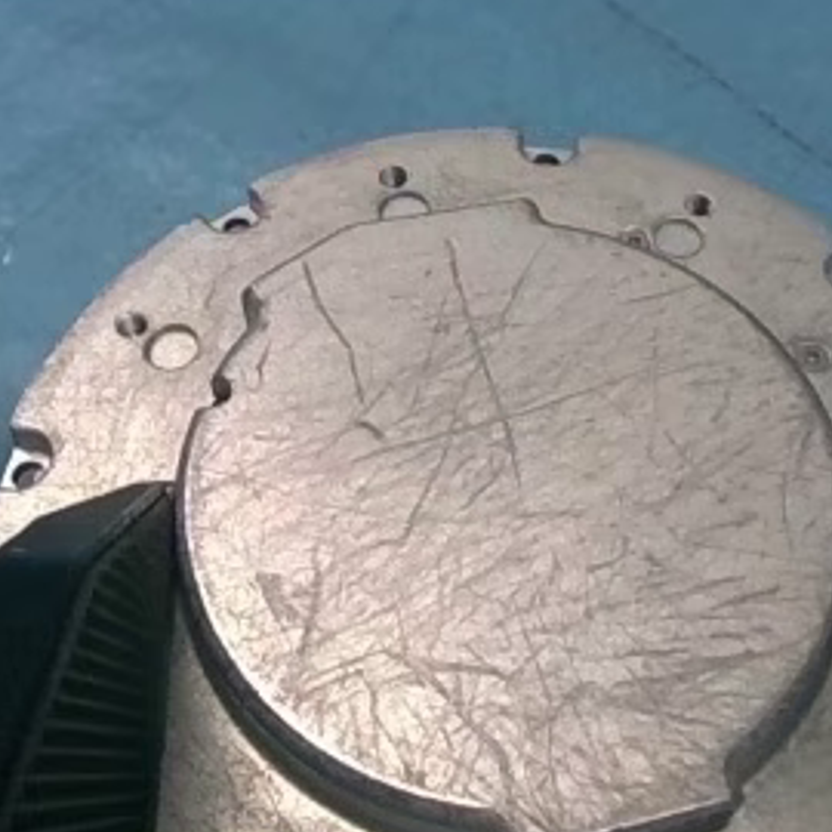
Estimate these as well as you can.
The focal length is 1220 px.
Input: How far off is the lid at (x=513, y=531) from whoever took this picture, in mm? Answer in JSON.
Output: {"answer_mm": 99}
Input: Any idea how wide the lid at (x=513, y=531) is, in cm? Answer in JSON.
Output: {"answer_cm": 5.4}
